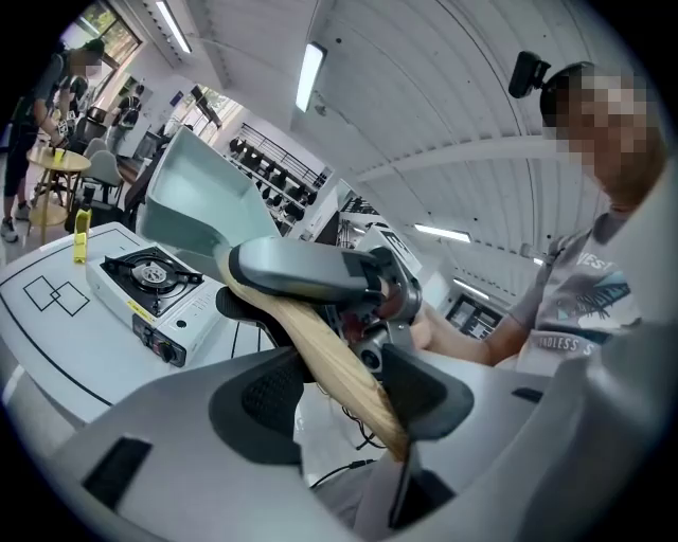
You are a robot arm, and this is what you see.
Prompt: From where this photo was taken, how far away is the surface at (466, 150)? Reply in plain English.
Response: The camera is 1.17 m from the surface at (466, 150).

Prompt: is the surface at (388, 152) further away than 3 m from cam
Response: No.

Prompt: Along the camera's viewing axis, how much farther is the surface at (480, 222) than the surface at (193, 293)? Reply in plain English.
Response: That's about 1.76 m.

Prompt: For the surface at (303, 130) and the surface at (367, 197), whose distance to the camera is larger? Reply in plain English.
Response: The surface at (367, 197) lies farther out.

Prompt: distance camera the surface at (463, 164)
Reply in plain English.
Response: 1.45 m.

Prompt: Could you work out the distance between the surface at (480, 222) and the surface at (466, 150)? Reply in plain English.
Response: I'd say 1.43 m.

